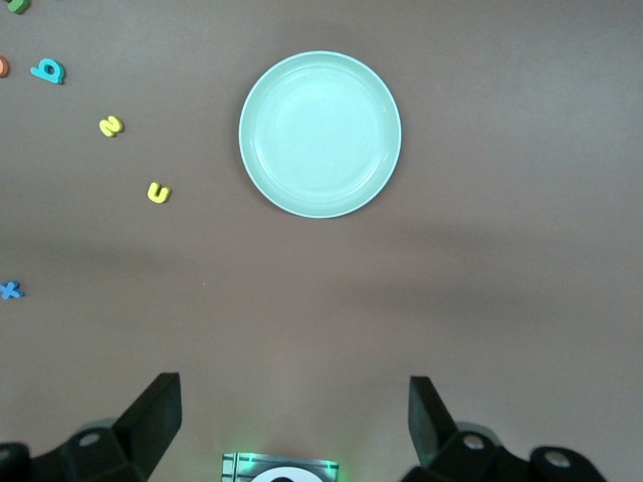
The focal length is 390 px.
Input: Could you tell me the width of the blue plate, in centimetres?
Output: About 19.7cm
Input: depth from camera for the blue plate
I need it in centimetres.
Output: About 49.1cm
